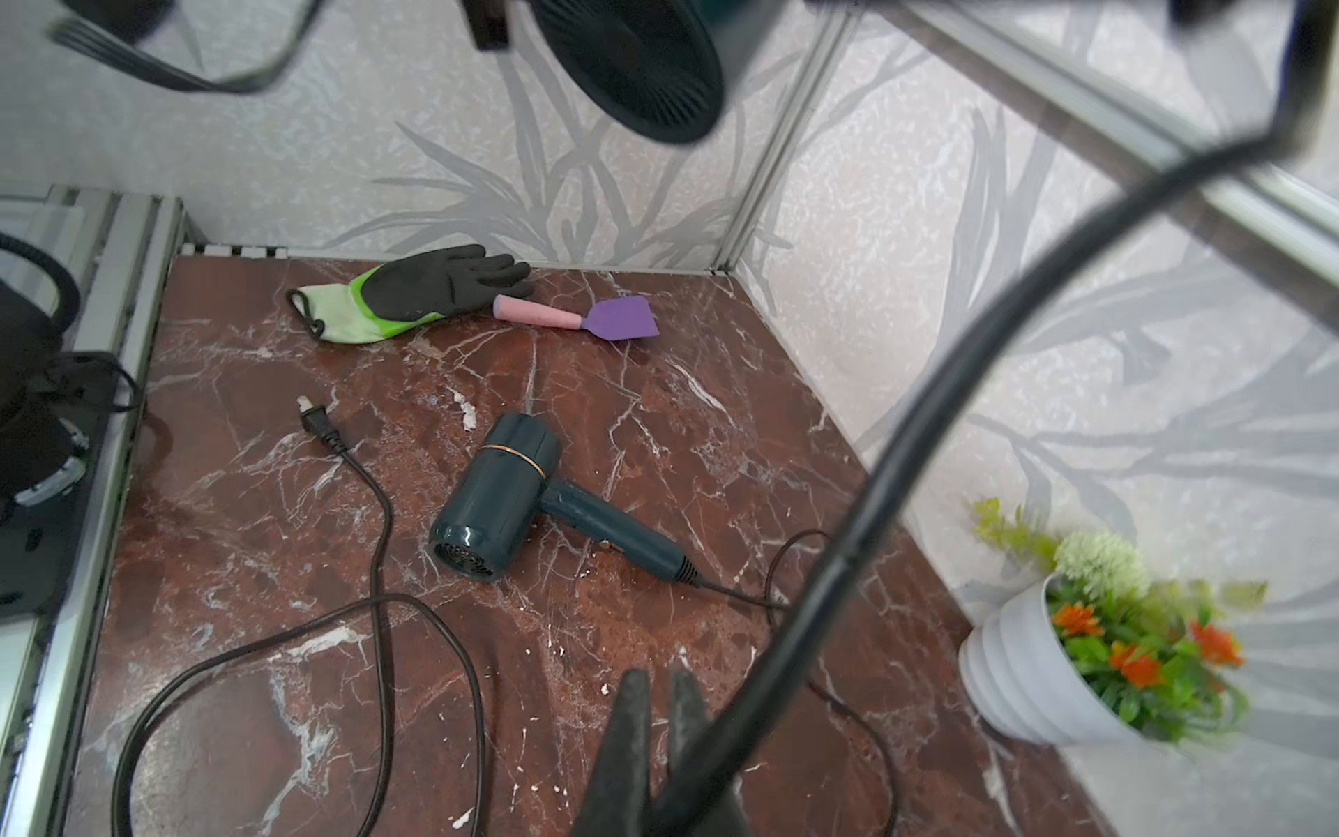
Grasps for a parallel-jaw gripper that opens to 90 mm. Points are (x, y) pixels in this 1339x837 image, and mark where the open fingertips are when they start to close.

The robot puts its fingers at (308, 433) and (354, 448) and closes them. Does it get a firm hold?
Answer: No

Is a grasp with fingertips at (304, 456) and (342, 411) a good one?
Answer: Yes

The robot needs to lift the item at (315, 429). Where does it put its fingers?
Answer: [[306, 451], [349, 423]]

